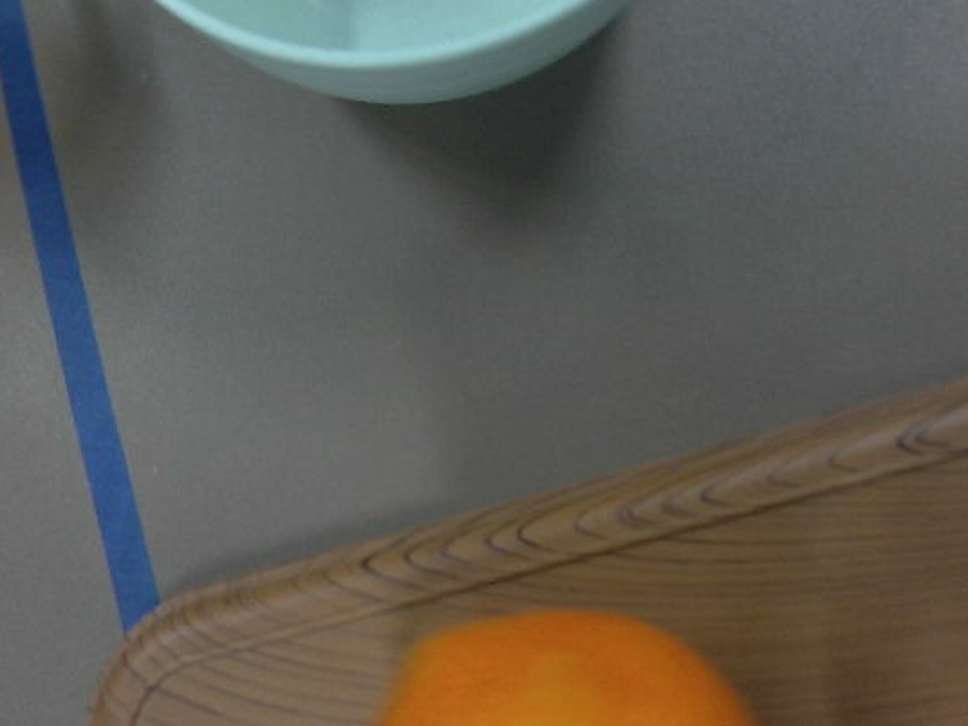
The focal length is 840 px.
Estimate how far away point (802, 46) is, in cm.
19.9
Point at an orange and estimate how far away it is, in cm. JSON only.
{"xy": [548, 701], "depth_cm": 13.4}
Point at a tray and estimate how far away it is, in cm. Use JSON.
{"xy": [860, 560], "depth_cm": 16.9}
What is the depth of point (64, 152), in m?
0.215
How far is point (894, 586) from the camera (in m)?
0.168
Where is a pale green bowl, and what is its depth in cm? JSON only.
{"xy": [367, 15], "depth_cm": 20.6}
